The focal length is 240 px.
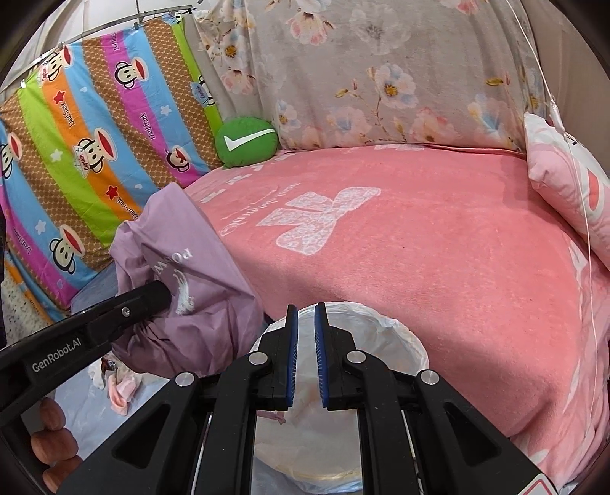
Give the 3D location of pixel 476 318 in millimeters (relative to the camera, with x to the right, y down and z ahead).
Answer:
(207, 76, 226)

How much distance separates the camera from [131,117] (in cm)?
72.3

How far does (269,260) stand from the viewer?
45.1cm

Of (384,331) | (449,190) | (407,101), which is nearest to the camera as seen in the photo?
(384,331)

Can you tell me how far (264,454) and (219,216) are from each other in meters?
0.643

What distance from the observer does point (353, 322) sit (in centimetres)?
34.4

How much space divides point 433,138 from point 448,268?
2.040 ft

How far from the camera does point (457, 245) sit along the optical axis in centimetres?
32.5

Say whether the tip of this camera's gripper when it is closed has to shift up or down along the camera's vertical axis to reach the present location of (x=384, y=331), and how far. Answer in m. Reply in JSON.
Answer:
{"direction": "down", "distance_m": 0.067}

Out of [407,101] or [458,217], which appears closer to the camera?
[458,217]

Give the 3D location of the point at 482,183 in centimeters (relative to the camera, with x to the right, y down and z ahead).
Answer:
(41.8, -17.2, 42.7)

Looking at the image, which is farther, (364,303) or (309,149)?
(309,149)

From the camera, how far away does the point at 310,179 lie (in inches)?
28.10

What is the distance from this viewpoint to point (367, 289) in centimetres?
32.1

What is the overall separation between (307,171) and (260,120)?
25.13 inches

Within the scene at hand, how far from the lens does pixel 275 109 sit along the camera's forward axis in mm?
1005

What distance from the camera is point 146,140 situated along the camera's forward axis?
0.832 metres

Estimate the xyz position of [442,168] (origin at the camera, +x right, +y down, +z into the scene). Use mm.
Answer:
(372, -239, 537)

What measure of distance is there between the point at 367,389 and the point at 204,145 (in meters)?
1.368

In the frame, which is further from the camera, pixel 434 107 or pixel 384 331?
pixel 434 107

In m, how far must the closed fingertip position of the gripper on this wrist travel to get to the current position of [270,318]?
0.529

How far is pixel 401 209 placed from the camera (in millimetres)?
447

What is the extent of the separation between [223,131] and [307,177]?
0.748 meters

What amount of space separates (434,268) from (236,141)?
1175mm

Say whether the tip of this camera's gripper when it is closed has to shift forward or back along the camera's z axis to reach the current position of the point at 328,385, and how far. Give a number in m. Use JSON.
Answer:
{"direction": "back", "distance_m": 0.061}

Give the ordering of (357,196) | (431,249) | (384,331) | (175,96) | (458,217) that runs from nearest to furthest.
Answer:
(384,331), (431,249), (458,217), (357,196), (175,96)

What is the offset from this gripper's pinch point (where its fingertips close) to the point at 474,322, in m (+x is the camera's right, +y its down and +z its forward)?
(0.201, 0.044, 0.096)
